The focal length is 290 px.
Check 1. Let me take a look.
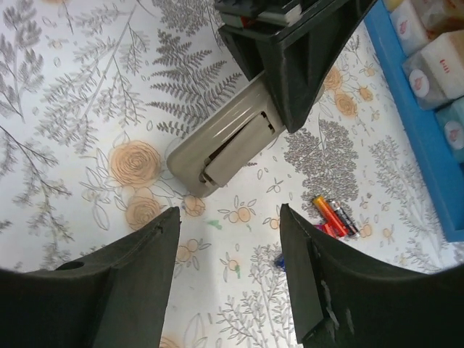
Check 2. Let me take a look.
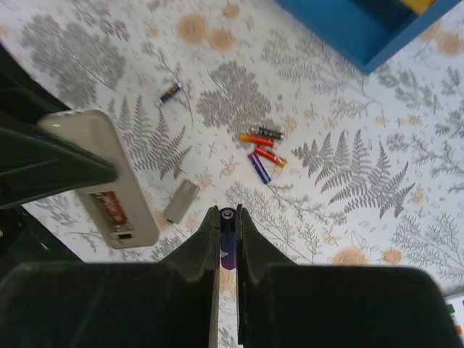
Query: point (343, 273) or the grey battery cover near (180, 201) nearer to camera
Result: point (343, 273)
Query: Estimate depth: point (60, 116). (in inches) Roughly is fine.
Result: 7
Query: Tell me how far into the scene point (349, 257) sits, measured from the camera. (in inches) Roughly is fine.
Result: 14
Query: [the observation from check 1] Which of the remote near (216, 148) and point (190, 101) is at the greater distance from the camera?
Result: point (190, 101)
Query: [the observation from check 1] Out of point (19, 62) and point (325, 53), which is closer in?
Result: point (325, 53)
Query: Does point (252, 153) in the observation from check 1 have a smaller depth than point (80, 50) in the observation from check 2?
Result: Yes
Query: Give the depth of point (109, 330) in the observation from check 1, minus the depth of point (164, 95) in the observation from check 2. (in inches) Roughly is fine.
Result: -12
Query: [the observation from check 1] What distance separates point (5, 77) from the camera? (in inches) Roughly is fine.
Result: 8
